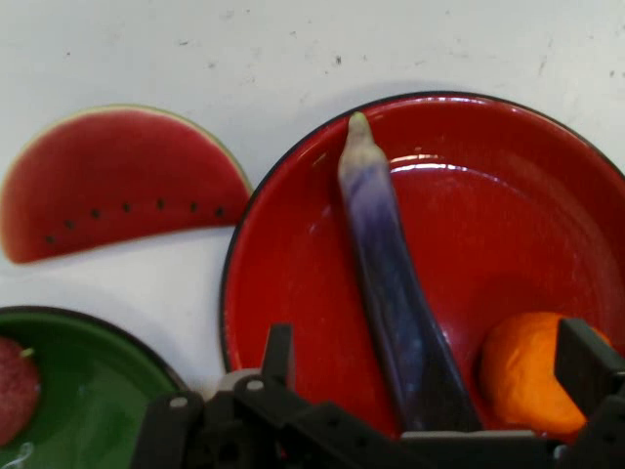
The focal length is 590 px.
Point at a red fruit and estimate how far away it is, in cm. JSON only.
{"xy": [15, 386], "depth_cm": 30.5}
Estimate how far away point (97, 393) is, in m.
0.331
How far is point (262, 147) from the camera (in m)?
0.378
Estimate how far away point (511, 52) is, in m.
0.390
